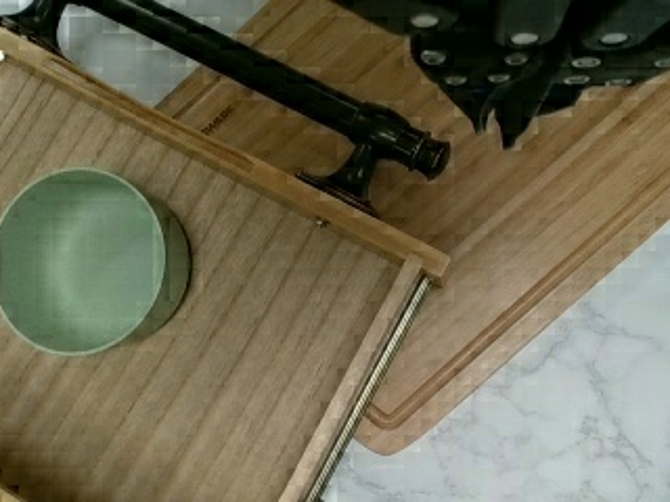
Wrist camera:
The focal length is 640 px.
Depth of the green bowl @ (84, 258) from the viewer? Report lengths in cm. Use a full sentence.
The green bowl @ (84, 258) is at a depth of 44.3cm.
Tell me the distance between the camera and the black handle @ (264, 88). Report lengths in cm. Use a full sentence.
Seen from the camera, the black handle @ (264, 88) lies at a depth of 38.7cm.
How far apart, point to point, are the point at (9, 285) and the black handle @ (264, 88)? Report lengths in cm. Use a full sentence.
From the point at (9, 285) to the black handle @ (264, 88) it is 19.6cm.
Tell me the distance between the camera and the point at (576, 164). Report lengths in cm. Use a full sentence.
Seen from the camera, the point at (576, 164) lies at a depth of 41.9cm.
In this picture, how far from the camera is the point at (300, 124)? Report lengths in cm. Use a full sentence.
The point at (300, 124) appears at a camera distance of 45.3cm.
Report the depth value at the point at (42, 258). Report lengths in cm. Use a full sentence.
Relative to the camera, the point at (42, 258) sits at a depth of 43.2cm.
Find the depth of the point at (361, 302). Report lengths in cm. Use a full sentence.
The z-distance from the camera to the point at (361, 302) is 41.7cm.
